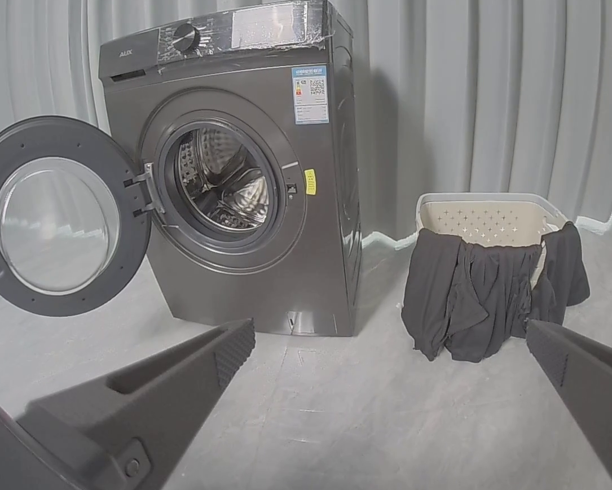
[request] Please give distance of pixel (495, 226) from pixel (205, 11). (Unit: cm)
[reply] 133.4 cm
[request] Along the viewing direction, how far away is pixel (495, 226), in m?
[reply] 0.771 m
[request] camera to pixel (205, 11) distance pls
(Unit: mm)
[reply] 935 mm
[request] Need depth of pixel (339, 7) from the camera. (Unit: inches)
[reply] 31.1 in
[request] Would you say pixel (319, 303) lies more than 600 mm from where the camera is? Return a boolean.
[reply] true
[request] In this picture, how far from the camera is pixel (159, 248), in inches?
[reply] 33.1 in
